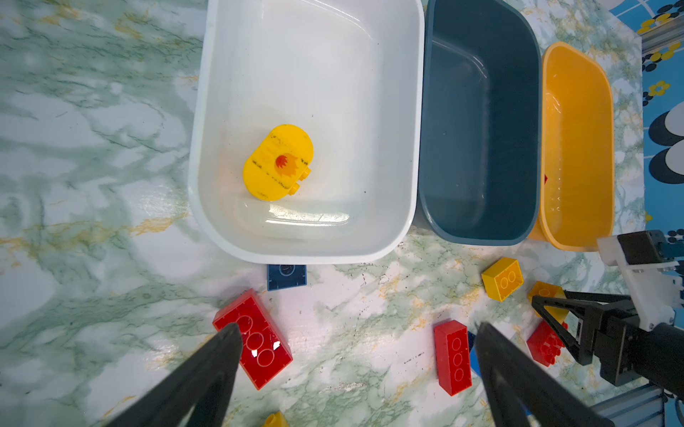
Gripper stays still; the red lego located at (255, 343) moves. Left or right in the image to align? Right.
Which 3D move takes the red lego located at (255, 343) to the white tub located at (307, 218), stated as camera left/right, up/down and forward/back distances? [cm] 3.5 centimetres to the right, 9.2 centimetres up and 3.8 centimetres forward.
